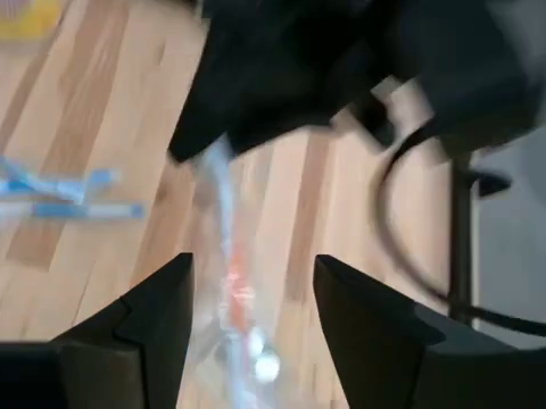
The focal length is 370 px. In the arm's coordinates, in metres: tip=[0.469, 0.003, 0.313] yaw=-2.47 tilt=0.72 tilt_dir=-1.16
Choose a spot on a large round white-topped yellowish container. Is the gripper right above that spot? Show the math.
Large round white-topped yellowish container: at (18, 21)
Going straight down, the gripper lands at: (165, 313)
Gap right in the image ≈ -0.187 m
Gap up in the image ≈ 0.312 m
Image right, in the arm's axes = (cos(yaw), sin(yaw)) = (cos(-2.47), sin(-2.47)) = (-0.783, -0.622)
Image up, in the arm's axes = (-sin(yaw), cos(yaw)) = (0.622, -0.783)
Move = gap right × image right + gap up × image up = -0.187 × (-0.783, -0.622) + 0.312 × (0.622, -0.783) = (0.340, -0.128) m
Goal = tip + move = (0.469, 0.003) + (0.340, -0.128) = (0.809, -0.125) m
Length of the move = √(0.340² + (-0.128)²) = 0.363 m
Lined up (within 0.02 m)? 0.363 ≥ 0.02, so no
